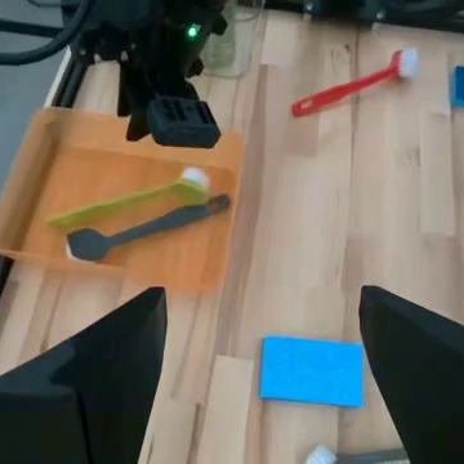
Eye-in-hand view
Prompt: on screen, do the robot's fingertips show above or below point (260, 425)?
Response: Above.

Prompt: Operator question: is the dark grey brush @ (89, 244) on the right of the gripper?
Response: No.

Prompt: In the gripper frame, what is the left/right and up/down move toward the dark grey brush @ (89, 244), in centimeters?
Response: Left 16.6 cm, down 11.2 cm.

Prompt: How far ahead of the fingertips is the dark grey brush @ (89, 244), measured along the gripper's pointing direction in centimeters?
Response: ~33.5 cm.

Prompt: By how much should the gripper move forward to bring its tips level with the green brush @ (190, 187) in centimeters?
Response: ~38.7 cm.

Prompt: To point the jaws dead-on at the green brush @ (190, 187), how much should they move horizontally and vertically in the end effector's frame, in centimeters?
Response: Left 5.8 cm, down 6.0 cm.

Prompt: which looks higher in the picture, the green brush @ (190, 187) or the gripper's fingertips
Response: The green brush @ (190, 187).

